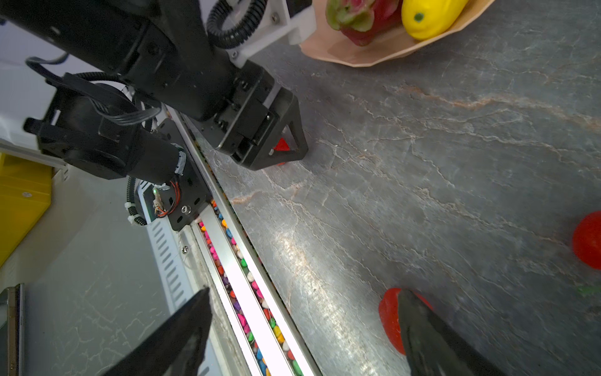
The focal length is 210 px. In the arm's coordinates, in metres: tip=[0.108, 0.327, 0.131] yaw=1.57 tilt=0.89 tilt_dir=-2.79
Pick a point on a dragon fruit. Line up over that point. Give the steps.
Dragon fruit: pixel (360, 17)
Going straight down, the gripper lands at: (350, 282)
Gap right in the picture ~ 0.040 m
Gap up in the picture ~ 0.234 m
Picture right, in the arm's axes = (cos(yaw), sin(yaw)) = (cos(1.57), sin(1.57)) = (0.001, 1.000)
Picture up, in the arm's axes = (-sin(yaw), cos(yaw)) = (-1.000, 0.001)
Move = gap right * picture right + gap up * picture up = 0.040 * (0.001, 1.000) + 0.234 * (-1.000, 0.001) = (-0.234, 0.040) m
New position = tip + move = (0.108, 0.327) + (-0.234, 0.040) = (-0.126, 0.367) m
Distance to move = sqrt((-0.234)**2 + 0.040**2) = 0.237 m
Lined up to begin with (within 0.02 m)? 0.237 >= 0.02, so no
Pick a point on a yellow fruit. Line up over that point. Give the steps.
Yellow fruit: pixel (426, 16)
Going straight down, the gripper lands at: (350, 282)
Gap right in the picture ~ 0.092 m
Gap up in the picture ~ 0.197 m
Picture right, in the arm's axes = (cos(yaw), sin(yaw)) = (cos(1.57), sin(1.57)) = (0.001, 1.000)
Picture up, in the arm's axes = (-sin(yaw), cos(yaw)) = (-1.000, 0.001)
Move = gap right * picture right + gap up * picture up = 0.092 * (0.001, 1.000) + 0.197 * (-1.000, 0.001) = (-0.197, 0.092) m
New position = tip + move = (0.108, 0.327) + (-0.197, 0.092) = (-0.089, 0.419) m
Distance to move = sqrt((-0.197)**2 + 0.092**2) = 0.217 m
Lined up to begin with (within 0.02 m)? 0.217 >= 0.02, so no
